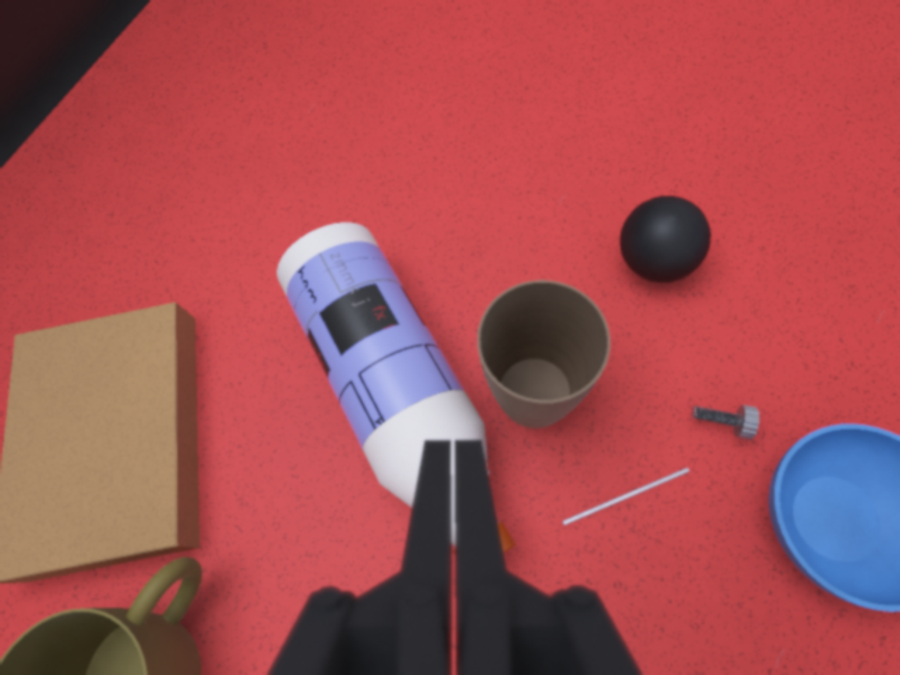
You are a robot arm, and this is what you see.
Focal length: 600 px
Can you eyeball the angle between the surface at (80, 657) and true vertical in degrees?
11
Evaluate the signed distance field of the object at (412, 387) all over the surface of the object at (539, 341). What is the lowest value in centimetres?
1.2
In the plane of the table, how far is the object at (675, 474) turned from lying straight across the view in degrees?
22
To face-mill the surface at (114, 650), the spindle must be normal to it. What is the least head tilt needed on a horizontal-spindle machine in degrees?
90
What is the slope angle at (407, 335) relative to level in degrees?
36
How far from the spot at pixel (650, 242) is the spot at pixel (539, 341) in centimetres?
8.6
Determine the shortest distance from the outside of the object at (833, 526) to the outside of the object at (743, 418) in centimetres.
1.7
